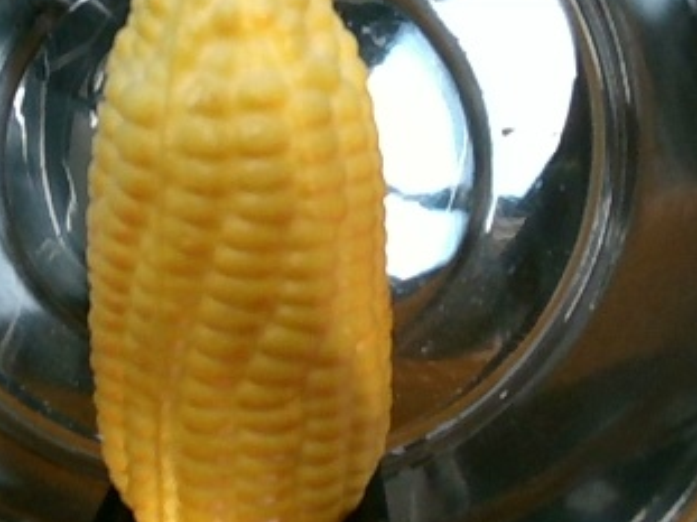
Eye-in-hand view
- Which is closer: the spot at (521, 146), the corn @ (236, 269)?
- the corn @ (236, 269)
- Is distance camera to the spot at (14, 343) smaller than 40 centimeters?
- yep
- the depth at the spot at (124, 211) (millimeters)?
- 114 millimeters
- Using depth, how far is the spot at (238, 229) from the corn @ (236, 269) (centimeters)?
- 0.5 centimeters
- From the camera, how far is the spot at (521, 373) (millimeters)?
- 242 millimeters
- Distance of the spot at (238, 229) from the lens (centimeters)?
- 11.1 centimeters
